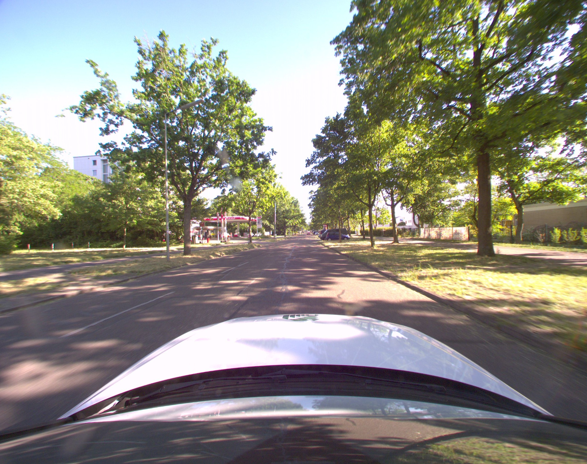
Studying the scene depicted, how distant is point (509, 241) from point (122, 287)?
26.3 m

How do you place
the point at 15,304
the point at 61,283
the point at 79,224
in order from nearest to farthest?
the point at 15,304 → the point at 61,283 → the point at 79,224

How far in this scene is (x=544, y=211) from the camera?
2151cm

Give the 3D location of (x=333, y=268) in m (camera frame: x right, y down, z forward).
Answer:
(1.51, 1.54, 9.16)

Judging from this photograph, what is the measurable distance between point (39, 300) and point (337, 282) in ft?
27.3

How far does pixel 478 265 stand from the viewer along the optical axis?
8622 millimetres

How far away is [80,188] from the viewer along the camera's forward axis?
35891 mm

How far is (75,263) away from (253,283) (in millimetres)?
13624

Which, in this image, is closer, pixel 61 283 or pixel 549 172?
pixel 61 283

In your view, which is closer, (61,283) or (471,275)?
(471,275)

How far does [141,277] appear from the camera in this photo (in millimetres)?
9400

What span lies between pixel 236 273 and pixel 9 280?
8691 mm

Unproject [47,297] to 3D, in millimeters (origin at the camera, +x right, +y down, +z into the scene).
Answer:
(-7225, 1900, 6348)

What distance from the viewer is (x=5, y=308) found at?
5382mm

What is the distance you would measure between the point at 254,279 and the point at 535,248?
56.3ft

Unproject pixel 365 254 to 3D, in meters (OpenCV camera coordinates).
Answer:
(4.03, 1.40, 13.12)

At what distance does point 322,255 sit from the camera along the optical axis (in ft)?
47.1

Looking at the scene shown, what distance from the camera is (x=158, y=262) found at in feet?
38.8

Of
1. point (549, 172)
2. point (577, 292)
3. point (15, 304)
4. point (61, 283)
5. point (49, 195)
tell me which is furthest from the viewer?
point (49, 195)

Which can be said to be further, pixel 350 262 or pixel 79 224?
pixel 79 224

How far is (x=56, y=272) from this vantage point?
1031cm

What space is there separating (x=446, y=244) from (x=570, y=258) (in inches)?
376

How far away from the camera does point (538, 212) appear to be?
871 inches
